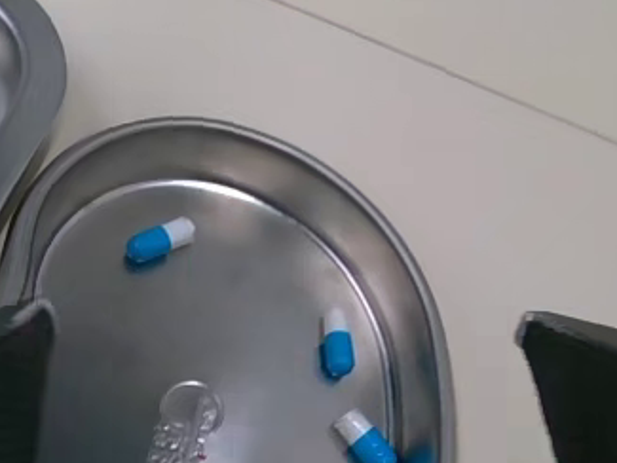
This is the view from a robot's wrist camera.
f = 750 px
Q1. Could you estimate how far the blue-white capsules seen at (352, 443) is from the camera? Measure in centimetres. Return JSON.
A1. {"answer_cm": 18.6}

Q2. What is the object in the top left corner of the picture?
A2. Part of a metal dish or tray

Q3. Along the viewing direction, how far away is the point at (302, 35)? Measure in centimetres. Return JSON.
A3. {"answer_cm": 27.6}

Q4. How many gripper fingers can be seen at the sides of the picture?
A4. Two

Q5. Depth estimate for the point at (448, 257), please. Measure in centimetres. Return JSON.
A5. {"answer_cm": 23.9}

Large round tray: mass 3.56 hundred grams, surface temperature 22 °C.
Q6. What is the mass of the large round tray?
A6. 3.56 hundred grams

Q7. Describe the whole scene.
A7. A round, shiny metal tray sits on a pale surface, holding some blue and white capsules and a clear, shiny object near the bottom edge of the view. Part of another metal dish or tray shows in the top left corner. Dark gripper fingers reach in from the left and right edges.

